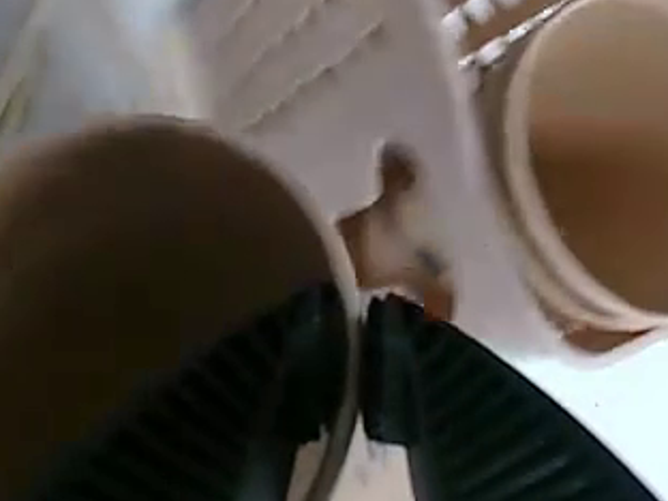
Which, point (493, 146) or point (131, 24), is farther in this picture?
point (131, 24)

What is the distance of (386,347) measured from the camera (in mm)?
131

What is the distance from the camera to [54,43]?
1.051 feet

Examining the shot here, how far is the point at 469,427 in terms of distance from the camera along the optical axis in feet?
0.366

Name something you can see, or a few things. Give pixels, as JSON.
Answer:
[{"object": "brown paper cup", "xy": [28, 352]}]

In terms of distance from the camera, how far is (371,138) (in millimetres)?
250

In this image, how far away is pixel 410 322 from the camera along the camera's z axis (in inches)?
5.38

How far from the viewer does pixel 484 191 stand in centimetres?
20.4

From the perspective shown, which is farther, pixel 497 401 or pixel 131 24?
pixel 131 24

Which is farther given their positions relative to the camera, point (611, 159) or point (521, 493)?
point (611, 159)

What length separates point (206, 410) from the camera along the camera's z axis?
11.5 centimetres

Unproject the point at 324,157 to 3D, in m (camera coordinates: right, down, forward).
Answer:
(-0.003, -0.027, 0.278)

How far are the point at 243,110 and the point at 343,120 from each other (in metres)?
0.069

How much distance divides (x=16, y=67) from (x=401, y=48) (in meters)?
0.148

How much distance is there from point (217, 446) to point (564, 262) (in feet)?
0.359

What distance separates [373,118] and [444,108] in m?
0.036

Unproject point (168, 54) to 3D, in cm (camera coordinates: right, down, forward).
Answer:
(-5.7, -6.8, 33.6)

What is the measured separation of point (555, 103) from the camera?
0.244 m
